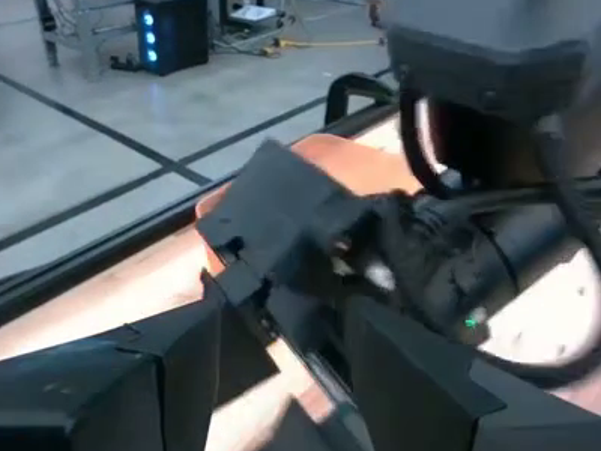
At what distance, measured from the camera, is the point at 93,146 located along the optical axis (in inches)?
100.41

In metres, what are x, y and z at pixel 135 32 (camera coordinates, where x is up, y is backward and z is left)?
(1.453, -3.548, 1.240)

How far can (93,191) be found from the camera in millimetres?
2163

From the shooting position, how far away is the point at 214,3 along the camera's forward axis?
4.005 metres

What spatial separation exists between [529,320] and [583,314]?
0.044 m

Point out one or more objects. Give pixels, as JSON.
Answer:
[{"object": "table", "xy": [275, 409]}]

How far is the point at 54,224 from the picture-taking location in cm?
192.6

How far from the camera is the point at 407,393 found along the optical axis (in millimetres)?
75

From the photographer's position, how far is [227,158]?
8.190 ft

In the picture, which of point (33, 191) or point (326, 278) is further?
point (33, 191)

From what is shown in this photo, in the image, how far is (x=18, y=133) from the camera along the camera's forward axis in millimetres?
2652

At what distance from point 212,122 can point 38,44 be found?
8.085 ft

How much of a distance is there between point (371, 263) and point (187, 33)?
380.2cm

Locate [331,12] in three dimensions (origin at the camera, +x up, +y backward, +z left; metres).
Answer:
(2.138, -5.012, -0.290)

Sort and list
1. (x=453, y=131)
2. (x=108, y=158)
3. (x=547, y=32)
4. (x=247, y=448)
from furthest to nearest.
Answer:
1. (x=108, y=158)
2. (x=247, y=448)
3. (x=453, y=131)
4. (x=547, y=32)

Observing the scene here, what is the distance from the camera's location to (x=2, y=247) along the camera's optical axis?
1778 millimetres

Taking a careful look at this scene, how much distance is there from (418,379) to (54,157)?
2726 mm

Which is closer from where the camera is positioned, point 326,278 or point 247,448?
point 326,278
